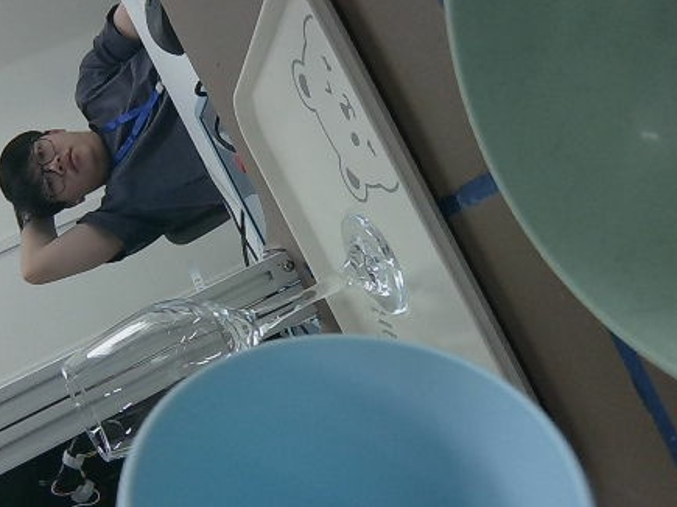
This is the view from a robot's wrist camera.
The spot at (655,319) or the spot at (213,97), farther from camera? The spot at (213,97).
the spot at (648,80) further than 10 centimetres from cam Yep.
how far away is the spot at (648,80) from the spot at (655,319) 5.9 centimetres.
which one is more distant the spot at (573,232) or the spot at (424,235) The spot at (424,235).
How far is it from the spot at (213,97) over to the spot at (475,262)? 37.1 centimetres.
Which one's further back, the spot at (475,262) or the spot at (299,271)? The spot at (299,271).
